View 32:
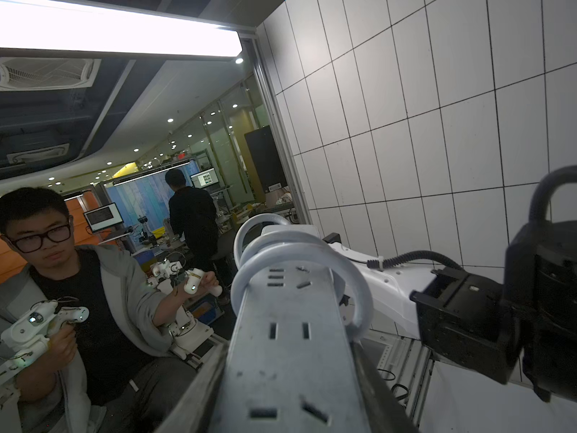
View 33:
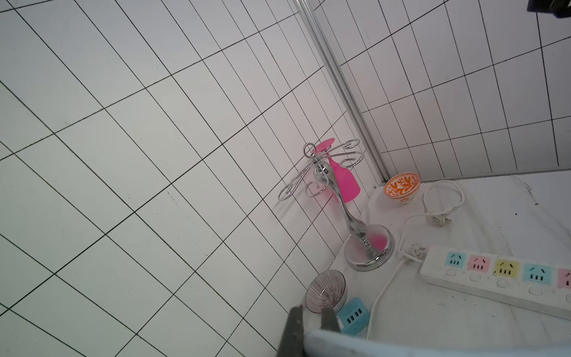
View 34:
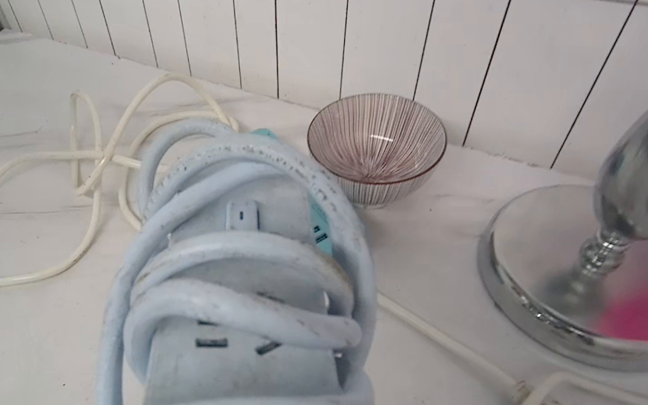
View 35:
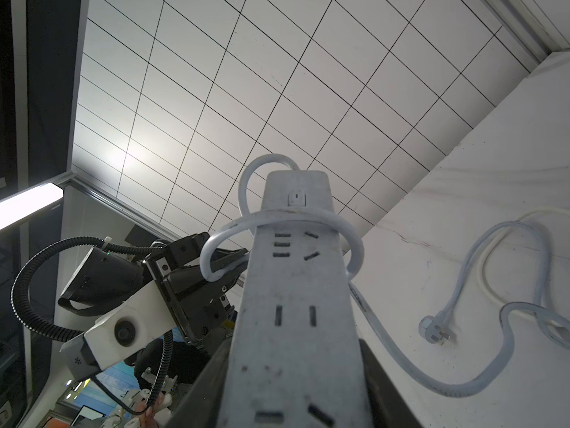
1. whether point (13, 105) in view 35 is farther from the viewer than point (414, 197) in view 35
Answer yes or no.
Yes.
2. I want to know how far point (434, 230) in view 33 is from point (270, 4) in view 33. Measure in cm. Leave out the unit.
72.5
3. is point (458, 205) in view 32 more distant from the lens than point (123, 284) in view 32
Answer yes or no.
No.
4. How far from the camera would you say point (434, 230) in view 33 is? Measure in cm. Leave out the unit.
56.2
